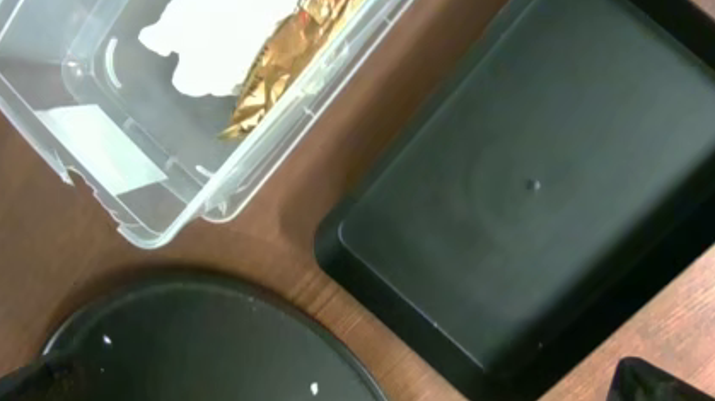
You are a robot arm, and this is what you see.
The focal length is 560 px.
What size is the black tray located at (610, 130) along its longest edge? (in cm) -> 28.2 cm.
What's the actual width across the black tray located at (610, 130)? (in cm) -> 19.3 cm.
